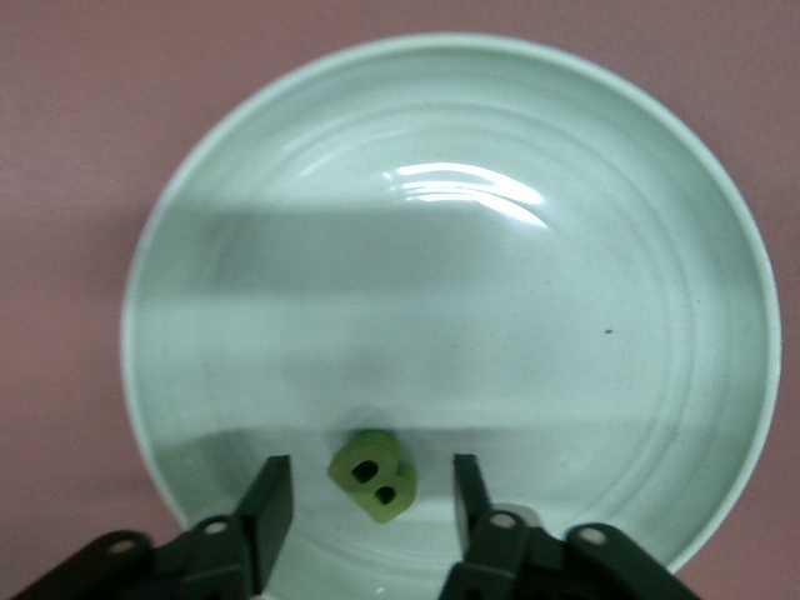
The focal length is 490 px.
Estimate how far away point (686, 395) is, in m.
0.161
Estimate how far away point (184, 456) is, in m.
0.164
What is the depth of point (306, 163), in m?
0.153
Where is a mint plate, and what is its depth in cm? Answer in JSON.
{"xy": [500, 288], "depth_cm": 16.2}
